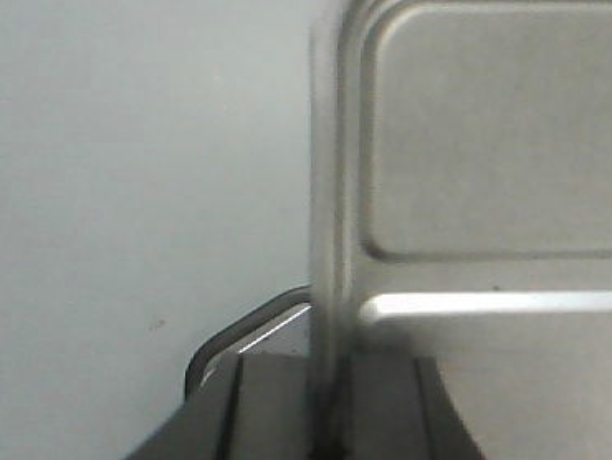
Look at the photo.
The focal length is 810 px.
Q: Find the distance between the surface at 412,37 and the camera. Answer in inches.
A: 4.7 in from the camera.
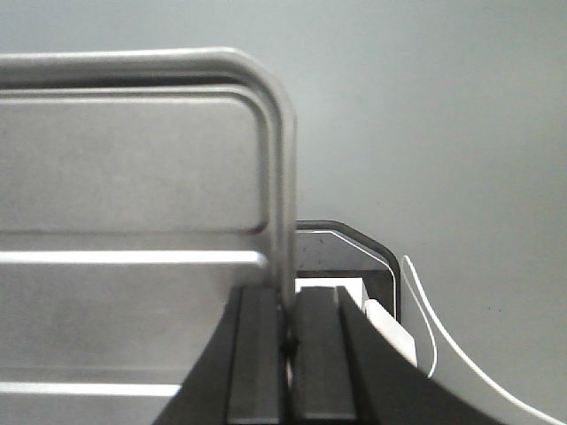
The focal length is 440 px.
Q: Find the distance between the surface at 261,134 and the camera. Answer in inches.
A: 4.9 in from the camera.
